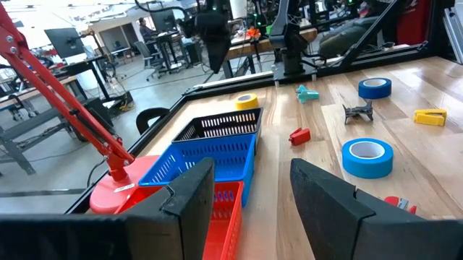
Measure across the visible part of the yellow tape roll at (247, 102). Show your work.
Real span ≈ 5.7 cm
Edge pixels: (235, 103), (257, 100)
Span in pixels = √((257 − 235)² + (103 − 100)²) = 22 px
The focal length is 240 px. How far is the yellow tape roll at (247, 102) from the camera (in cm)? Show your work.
Depth = focal length × real span / span in pixels = 240 × 5.7 / 22 = 62.2 cm
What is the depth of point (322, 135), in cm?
43.0
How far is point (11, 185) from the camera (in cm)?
272.9
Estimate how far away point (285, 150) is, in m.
0.419
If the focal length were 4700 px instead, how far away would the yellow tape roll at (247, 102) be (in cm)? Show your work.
Depth = focal length × real span / span in pixels = 4700 × 5.7 / 22 = 1217.7 cm
